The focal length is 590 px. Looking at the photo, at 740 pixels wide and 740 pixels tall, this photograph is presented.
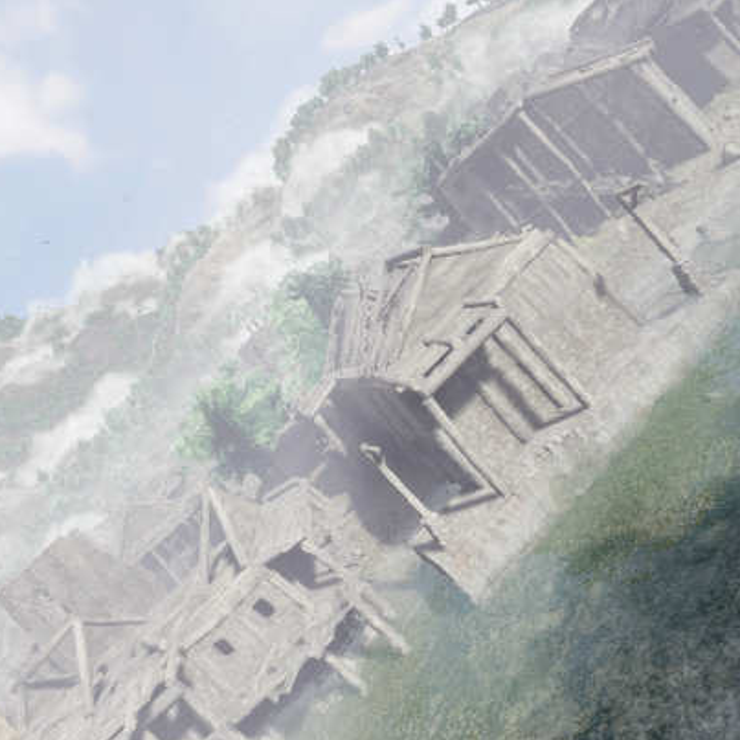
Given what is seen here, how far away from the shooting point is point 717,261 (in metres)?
27.3

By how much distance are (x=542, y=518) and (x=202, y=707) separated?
47.0 feet

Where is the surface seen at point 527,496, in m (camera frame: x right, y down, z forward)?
(5.41, 4.54, 21.43)

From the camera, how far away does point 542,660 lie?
1609cm

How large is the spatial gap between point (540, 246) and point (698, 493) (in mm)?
12118

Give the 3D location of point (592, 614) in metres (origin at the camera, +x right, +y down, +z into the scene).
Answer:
(5.76, 6.52, 16.17)

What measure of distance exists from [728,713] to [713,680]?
0.81 meters

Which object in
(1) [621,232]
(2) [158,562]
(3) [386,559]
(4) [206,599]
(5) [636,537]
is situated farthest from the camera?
(2) [158,562]

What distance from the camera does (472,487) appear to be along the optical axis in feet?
80.6

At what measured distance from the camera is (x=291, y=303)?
43594 mm

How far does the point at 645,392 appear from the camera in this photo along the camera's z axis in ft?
77.0

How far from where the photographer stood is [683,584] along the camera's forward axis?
14.8m

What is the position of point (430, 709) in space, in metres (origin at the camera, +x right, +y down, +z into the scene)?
(1.73, 10.31, 17.71)

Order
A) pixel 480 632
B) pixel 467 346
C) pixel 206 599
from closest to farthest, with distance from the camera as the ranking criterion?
pixel 480 632
pixel 467 346
pixel 206 599

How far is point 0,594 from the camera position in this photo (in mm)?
36366

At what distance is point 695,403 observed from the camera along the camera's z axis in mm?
20711

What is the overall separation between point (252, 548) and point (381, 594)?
19.5 feet

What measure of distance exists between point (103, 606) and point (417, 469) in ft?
75.0

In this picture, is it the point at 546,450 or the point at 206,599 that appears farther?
the point at 206,599

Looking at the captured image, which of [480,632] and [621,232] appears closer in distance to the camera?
[480,632]

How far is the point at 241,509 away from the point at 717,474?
1971 centimetres

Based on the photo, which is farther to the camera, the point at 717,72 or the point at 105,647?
the point at 717,72

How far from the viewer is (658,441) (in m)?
20.4
